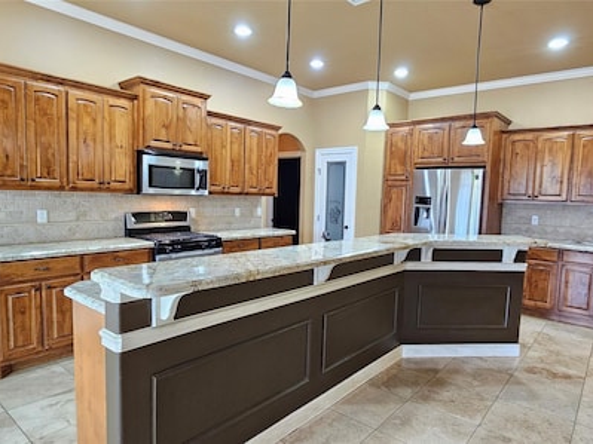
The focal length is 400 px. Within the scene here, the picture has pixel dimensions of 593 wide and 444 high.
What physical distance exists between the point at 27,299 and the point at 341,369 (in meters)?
2.36

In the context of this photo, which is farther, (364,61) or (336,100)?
(336,100)

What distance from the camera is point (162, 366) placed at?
1.70 meters

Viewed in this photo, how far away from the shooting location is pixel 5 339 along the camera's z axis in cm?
296

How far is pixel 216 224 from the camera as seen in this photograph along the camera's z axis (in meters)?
5.04

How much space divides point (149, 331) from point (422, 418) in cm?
180

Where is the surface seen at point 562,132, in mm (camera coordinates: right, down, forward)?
(3098, -1036, 4563)

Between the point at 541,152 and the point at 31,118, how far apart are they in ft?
17.2

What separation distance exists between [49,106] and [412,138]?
13.6ft

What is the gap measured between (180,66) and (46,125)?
1.75 metres

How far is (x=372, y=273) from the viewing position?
2.87m

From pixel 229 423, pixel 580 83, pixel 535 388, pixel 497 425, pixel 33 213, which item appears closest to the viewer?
pixel 229 423

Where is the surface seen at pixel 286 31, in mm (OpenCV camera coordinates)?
(-95, -1881, 3974)

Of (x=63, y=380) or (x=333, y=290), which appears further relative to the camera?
(x=63, y=380)

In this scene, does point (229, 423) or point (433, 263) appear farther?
point (433, 263)

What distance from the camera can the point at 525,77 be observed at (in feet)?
16.5

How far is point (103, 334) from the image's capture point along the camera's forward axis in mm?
1588

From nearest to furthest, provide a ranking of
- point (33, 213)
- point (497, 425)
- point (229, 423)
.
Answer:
point (229, 423), point (497, 425), point (33, 213)

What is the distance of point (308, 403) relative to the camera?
2.45 m

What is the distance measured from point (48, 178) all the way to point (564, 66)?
18.1ft

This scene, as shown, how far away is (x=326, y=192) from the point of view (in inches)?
243

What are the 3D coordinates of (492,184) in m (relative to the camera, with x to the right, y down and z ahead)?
(2.42, -0.46, 4.86)

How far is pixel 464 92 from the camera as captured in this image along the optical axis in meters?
5.58
